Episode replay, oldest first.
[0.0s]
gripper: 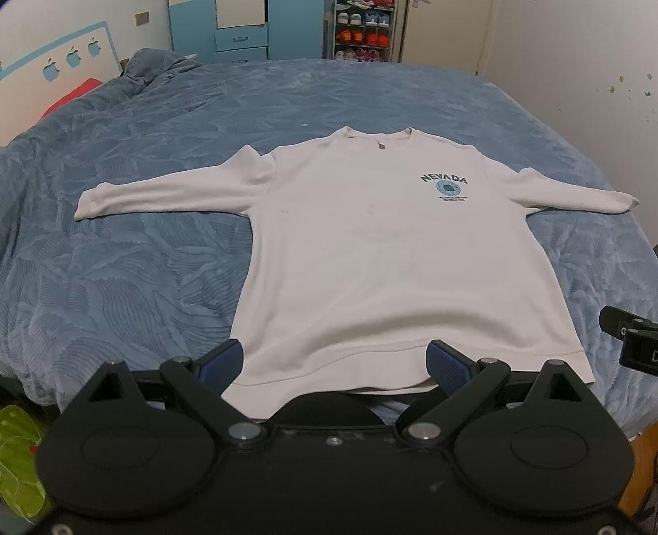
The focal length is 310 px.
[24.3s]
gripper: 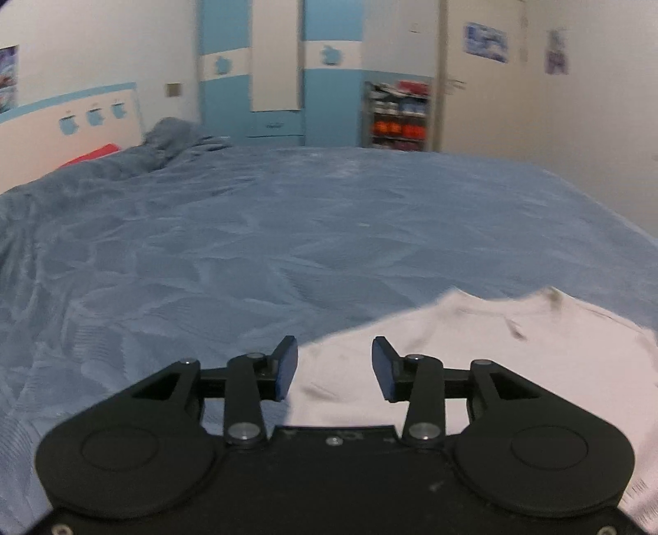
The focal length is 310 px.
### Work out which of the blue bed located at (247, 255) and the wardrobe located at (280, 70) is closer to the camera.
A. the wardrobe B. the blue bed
B. the blue bed

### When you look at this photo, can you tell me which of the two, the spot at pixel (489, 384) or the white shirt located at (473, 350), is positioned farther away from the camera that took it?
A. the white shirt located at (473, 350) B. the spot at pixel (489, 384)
A. the white shirt located at (473, 350)

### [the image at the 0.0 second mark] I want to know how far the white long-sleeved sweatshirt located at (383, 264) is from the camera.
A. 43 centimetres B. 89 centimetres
A. 43 centimetres

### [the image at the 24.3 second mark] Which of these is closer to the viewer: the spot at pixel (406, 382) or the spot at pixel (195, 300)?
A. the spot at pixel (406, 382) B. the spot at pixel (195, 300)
A. the spot at pixel (406, 382)

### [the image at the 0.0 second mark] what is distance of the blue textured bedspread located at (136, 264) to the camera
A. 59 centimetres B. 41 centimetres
B. 41 centimetres

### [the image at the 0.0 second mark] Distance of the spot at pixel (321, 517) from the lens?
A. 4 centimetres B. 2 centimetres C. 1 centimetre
A. 4 centimetres

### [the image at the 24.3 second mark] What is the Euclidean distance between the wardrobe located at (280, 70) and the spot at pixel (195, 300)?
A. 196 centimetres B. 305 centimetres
A. 196 centimetres

